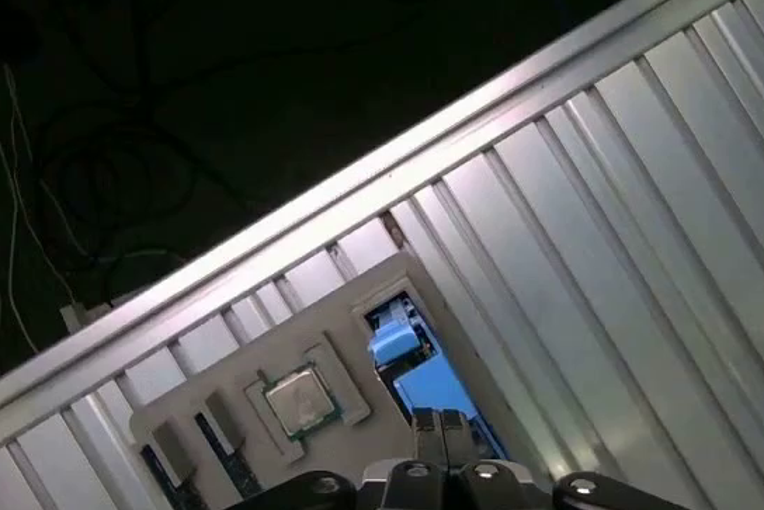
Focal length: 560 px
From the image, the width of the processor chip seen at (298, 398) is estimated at 0.034 m.
